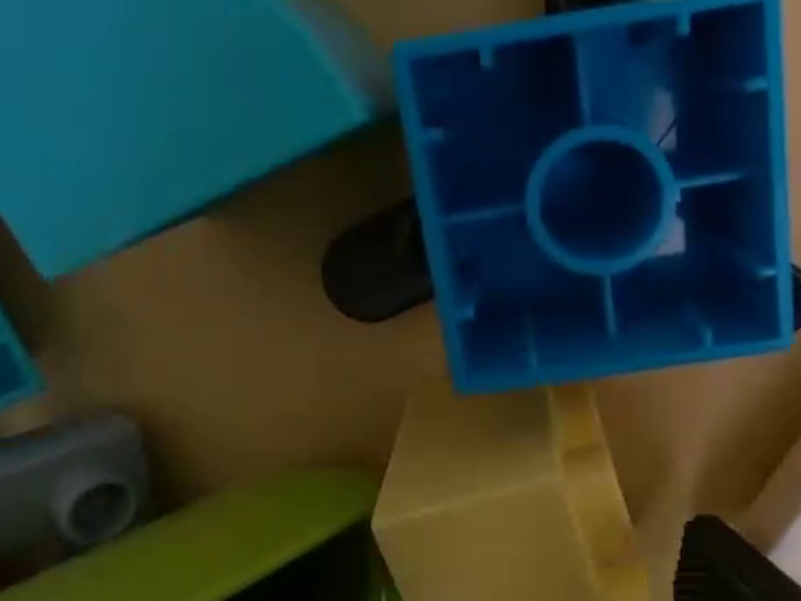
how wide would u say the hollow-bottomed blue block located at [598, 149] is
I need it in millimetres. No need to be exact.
~32 millimetres
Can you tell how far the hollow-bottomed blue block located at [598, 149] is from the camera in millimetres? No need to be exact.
~66 millimetres
